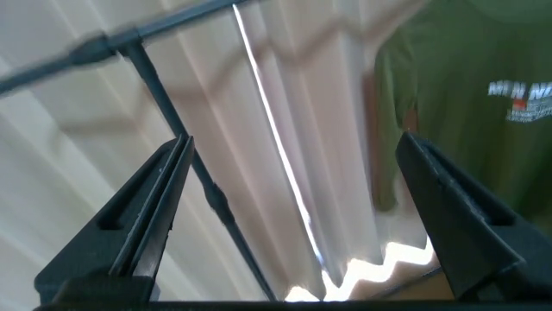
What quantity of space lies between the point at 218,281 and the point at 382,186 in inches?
24.00

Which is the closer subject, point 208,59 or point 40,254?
point 208,59

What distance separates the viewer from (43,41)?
475mm

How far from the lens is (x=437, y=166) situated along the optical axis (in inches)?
5.19

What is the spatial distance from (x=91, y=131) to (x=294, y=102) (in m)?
0.423

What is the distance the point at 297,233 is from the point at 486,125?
0.575 meters

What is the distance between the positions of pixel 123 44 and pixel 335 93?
0.463m

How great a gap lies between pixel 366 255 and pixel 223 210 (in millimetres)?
778

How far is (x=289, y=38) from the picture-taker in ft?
2.013

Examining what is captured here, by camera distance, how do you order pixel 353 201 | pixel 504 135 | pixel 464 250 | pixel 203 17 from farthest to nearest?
1. pixel 353 201
2. pixel 504 135
3. pixel 203 17
4. pixel 464 250

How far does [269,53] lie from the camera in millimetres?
548

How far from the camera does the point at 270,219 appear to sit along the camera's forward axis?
2.878 feet

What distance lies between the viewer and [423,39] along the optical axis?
0.473 metres

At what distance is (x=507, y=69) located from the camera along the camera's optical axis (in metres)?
0.437

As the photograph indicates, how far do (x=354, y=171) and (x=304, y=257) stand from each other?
0.359m

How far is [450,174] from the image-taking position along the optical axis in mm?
127

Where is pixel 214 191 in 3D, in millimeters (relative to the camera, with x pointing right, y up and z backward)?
(-103, -66, -504)

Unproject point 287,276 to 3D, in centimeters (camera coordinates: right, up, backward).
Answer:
(5.8, -46.8, -108.7)

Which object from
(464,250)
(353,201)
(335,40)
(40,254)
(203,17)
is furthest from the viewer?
(353,201)

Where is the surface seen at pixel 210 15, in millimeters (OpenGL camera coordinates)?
(-78, 173, -357)

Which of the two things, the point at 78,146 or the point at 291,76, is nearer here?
the point at 78,146

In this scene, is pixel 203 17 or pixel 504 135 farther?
pixel 504 135

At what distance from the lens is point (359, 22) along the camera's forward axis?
2.048 ft
